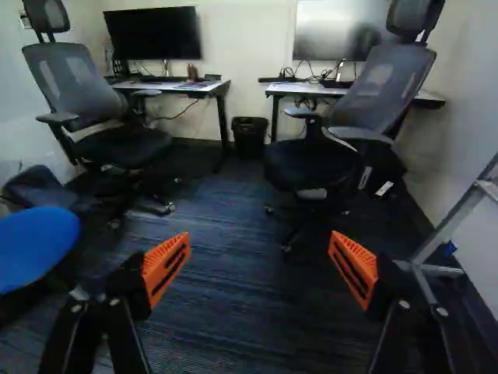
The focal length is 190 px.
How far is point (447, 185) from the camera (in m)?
1.148
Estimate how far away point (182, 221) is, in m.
1.355
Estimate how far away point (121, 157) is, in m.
1.052
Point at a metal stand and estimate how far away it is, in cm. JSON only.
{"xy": [456, 219], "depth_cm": 74.8}
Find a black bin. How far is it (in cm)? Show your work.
Location: (250, 139)
Edge pixels: (249, 117), (249, 158)
Span in pixels = 158 - 117 = 41 px
True span ≈ 43.3 cm
Distance = focal length × true span / span in pixels = 190 × 43.3 / 41 = 200.7 cm
